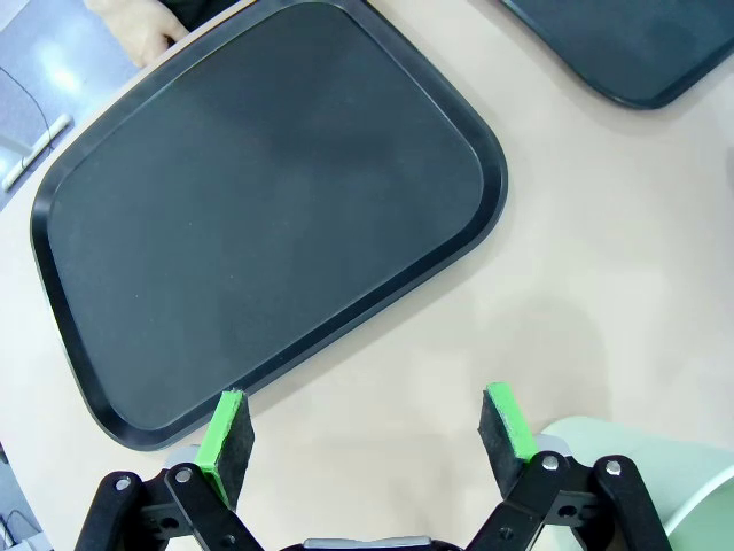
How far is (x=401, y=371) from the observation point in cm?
24.9

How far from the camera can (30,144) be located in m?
1.393

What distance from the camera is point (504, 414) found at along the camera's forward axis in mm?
112

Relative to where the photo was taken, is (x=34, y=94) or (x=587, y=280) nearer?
(x=587, y=280)

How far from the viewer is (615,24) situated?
258mm

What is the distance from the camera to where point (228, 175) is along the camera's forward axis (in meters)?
0.274

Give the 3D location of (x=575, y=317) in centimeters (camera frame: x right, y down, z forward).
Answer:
(13.3, 2.2, 24.1)

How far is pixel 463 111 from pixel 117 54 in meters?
1.827

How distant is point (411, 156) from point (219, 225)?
0.136 metres

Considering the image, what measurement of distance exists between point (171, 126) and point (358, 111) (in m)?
0.148

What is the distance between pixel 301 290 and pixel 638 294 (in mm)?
224

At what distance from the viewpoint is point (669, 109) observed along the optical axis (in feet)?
0.813

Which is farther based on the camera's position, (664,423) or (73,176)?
(73,176)

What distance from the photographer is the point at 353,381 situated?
0.823ft

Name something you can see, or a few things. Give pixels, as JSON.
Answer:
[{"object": "tumbler", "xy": [660, 450]}]

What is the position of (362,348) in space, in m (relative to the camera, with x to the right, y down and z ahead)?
(-0.002, 0.041, 0.253)

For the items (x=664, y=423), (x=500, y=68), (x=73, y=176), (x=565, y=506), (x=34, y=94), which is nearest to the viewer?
(x=565, y=506)

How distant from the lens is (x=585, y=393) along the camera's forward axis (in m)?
0.234
